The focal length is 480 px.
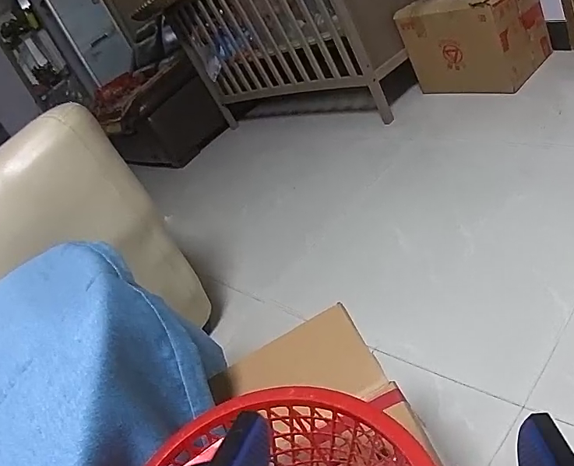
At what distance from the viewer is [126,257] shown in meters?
1.060

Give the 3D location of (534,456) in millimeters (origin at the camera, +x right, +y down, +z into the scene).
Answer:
(54, 50, 88)

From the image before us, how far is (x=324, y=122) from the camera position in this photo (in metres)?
2.200

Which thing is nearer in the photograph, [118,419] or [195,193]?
[118,419]

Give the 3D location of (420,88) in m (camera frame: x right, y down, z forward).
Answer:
(0.546, -0.630, 1.930)

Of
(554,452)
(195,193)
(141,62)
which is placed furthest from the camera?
(141,62)

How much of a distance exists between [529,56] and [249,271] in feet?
4.412

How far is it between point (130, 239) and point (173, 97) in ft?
5.910

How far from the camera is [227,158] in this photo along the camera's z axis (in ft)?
8.182

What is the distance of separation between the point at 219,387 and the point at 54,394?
19.7 centimetres

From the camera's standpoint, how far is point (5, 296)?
0.675 metres

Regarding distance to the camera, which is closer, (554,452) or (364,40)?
(554,452)

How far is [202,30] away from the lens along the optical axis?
91.28 inches

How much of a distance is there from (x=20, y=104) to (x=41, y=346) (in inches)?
184.66

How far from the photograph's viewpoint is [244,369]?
0.508m

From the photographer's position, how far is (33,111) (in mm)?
4265

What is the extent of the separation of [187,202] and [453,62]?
53.68 inches

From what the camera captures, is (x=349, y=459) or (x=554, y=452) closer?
(x=554, y=452)

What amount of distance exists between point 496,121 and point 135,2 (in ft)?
11.453

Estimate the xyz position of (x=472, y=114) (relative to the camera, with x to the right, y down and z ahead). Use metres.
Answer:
(0.656, -0.448, 1.623)

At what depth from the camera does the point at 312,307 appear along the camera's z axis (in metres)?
1.252

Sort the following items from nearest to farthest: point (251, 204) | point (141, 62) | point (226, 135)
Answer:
point (251, 204)
point (226, 135)
point (141, 62)

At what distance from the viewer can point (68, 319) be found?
449 mm
